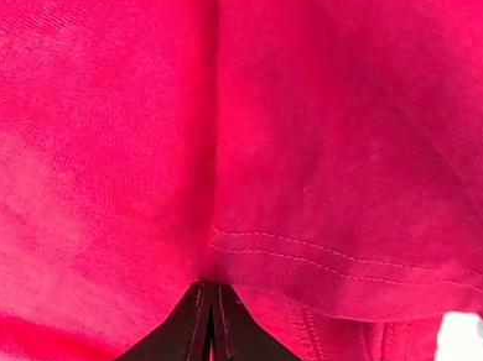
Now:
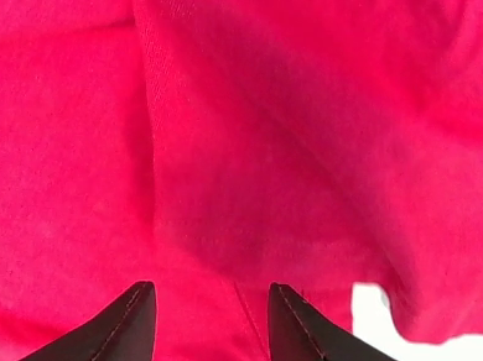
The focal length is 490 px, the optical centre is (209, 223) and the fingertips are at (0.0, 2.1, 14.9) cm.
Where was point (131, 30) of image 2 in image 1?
out of view
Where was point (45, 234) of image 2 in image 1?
[69, 234]
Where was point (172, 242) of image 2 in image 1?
[231, 254]
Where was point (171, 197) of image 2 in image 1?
[237, 199]
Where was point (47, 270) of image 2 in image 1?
[70, 276]
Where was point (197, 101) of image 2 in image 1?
[289, 77]
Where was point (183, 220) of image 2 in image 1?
[250, 229]
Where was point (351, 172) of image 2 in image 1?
out of view
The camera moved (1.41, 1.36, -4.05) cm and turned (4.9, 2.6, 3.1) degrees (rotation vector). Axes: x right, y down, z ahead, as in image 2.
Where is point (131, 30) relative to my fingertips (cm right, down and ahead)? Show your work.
In image 1: out of view, so can't triangulate
Depth ≈ 13.9 cm
Right of the camera = (x - centre x) · depth / focal length = (131 - 209) · 13.9 / 490 = -2.2 cm
Down from the camera = (y - centre y) · depth / focal length = (30 - 223) · 13.9 / 490 = -5.5 cm
From the fingertips = (right, down, depth) - fingertips = (-2.2, -5.5, 13.9) - (0.0, 2.1, 14.9) = (-2.2, -7.6, -1.0) cm
If I closed now, would that point be between the fingertips? no
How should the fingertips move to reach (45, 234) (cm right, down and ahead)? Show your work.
In image 1: (69, 234)
Lens distortion: small
Without the rotation = (69, 234) rotated by (-4.9, -2.6, -3.1) degrees = (46, 285)
Disparity in y = 285 - 234 = 51 px
Pixels from centre = 285 - 223 = 62 px
Depth = (focal length · move down - pixels from centre · move ahead) / disparity = (490 · 1.36 - 62 · (-4.05)) / 51 = (666.4 - (-251.1)) / 51 = 917.5 / 51 = 18.0 cm
Right of the camera = (x - centre x) · depth / focal length = (45 - 209) · 18.0 / 490 = -6.0 cm
Down from the camera = (y - centre y) · depth / focal length = (234 - 223) · 18.0 / 490 = 0.4 cm
From the fingertips = (right, down, depth) - fingertips = (-6.0, 0.4, 18.0) - (0.0, 2.1, 14.9) = (-6.0, -1.7, 3.1) cm
If I closed now, would that point be between the fingertips? no
